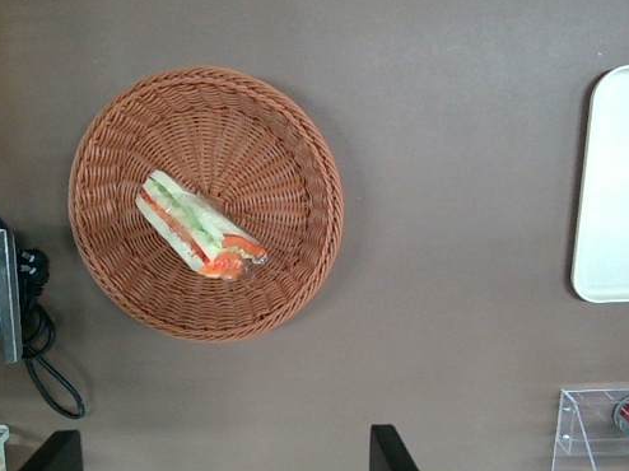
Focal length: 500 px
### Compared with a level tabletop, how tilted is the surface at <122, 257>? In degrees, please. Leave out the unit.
57

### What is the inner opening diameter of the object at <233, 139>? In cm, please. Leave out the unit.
27.5

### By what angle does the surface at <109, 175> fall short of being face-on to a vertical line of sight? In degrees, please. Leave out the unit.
57

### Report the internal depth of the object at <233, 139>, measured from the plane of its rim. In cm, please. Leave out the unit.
4.0

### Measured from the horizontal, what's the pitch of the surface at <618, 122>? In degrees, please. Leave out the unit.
1

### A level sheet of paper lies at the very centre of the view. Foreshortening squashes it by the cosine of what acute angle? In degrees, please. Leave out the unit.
12

